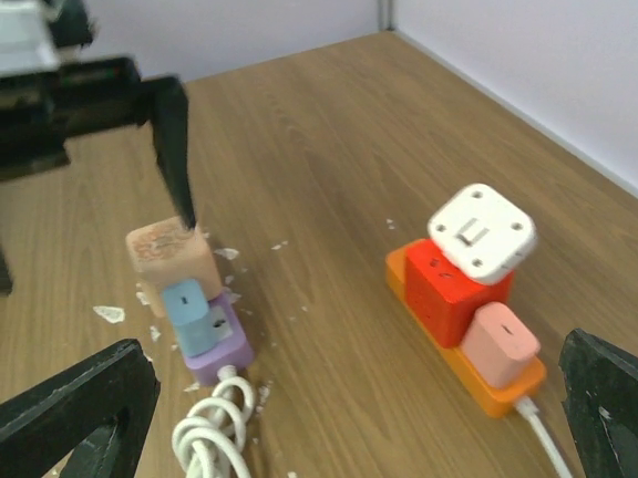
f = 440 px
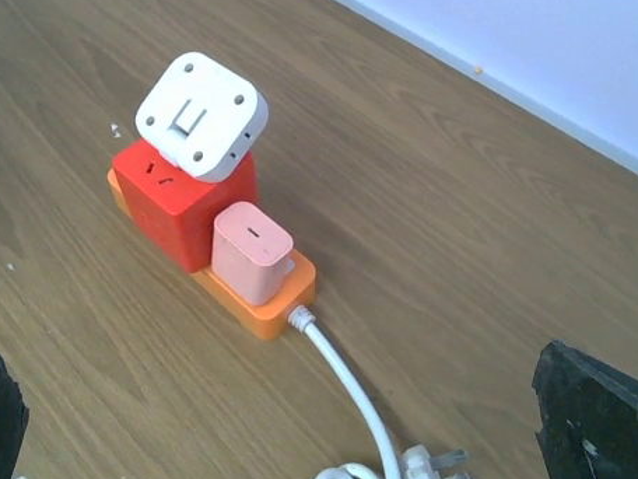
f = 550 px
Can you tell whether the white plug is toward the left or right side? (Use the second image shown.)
left
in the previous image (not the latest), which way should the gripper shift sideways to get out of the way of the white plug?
left
